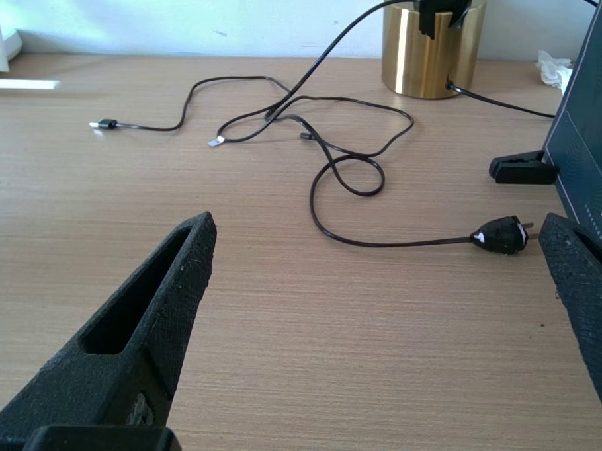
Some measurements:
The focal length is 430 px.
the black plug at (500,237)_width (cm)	4
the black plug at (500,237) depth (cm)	35
